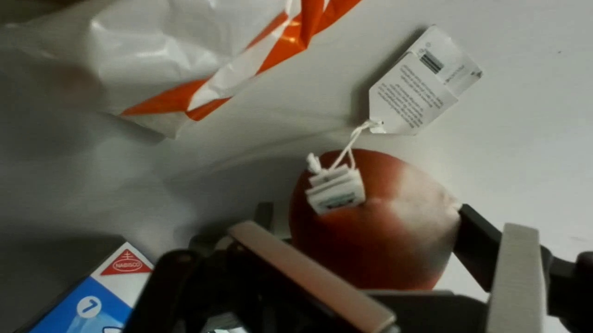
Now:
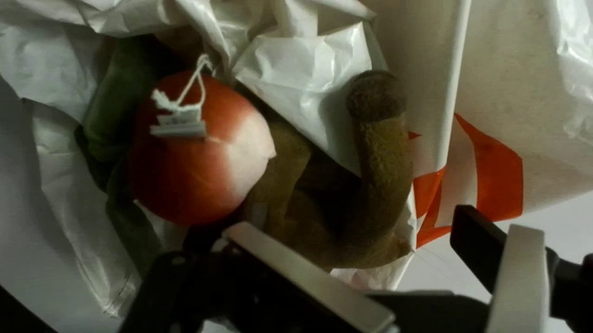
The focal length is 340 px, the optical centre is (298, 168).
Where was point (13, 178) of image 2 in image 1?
out of view
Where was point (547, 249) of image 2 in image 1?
on the gripper
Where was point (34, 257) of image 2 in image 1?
out of view
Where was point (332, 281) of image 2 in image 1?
on the gripper
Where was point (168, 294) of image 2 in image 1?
on the gripper
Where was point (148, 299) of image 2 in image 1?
on the gripper
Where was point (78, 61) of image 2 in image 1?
out of view
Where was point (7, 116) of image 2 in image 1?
out of view
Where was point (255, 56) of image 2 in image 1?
out of view
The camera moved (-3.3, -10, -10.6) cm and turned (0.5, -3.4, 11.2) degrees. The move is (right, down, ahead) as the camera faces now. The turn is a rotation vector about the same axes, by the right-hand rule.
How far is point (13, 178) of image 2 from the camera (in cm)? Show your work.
Same point in image 1: out of view, so can't triangulate
Depth ≈ 37.2 cm
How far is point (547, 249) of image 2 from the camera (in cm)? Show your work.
Same point in image 1: it moves with the camera, so can't triangulate
Depth ≈ 11.8 cm
